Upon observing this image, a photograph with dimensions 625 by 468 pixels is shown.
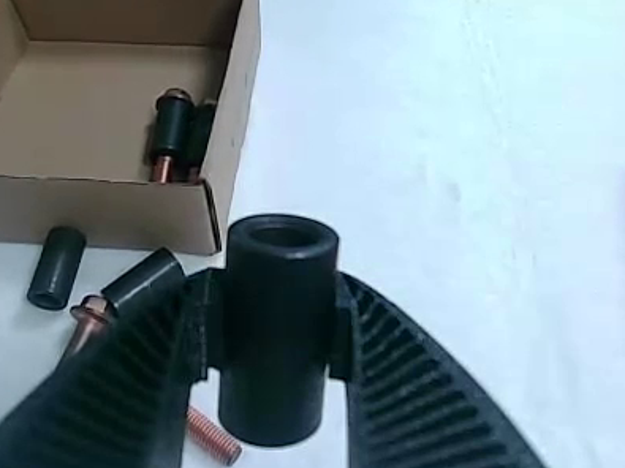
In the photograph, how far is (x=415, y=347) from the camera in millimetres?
118

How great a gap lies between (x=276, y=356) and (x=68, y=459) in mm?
52

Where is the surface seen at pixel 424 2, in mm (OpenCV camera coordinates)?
(70, -144, 437)

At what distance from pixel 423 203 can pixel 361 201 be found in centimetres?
3.0

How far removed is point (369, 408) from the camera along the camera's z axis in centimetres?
10.4

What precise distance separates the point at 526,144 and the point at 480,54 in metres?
0.072

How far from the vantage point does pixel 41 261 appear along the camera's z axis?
1.036ft

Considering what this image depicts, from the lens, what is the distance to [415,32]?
42.1 cm

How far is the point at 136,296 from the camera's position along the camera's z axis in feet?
1.003

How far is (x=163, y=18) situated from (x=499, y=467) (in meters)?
0.364

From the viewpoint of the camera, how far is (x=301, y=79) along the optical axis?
1.315 feet

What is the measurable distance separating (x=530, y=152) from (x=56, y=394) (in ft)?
1.014

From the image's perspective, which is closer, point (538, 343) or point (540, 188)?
point (538, 343)

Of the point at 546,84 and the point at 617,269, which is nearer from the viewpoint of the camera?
the point at 617,269

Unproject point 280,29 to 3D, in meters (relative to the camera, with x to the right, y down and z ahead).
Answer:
(-0.019, -0.125, 0.427)

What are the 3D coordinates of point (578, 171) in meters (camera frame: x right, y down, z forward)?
(0.132, -0.031, 0.357)

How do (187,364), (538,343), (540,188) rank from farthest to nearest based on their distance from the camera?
(540,188) > (538,343) > (187,364)

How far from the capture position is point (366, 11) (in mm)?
434

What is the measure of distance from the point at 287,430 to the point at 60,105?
30.3 cm

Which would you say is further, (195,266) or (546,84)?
(546,84)

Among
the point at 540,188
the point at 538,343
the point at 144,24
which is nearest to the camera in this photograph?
the point at 538,343

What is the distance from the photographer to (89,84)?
0.401m

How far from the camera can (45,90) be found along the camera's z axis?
39.9cm
